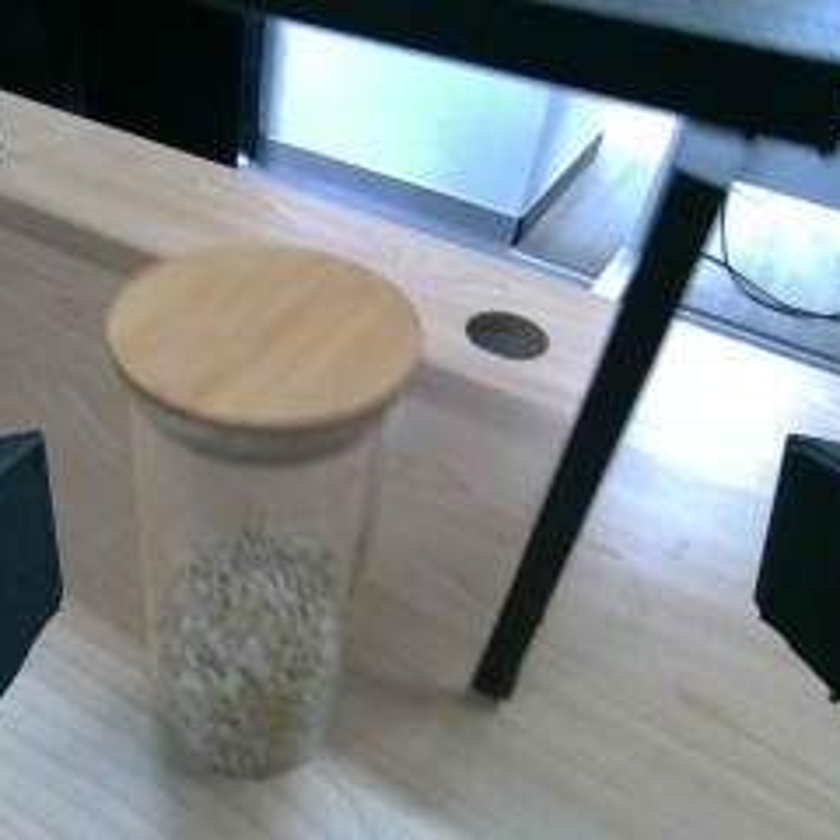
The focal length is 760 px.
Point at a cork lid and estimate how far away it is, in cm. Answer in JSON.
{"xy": [264, 337], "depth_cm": 16.0}
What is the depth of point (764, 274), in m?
1.898
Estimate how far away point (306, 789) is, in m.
0.244
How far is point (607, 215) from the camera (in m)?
2.030
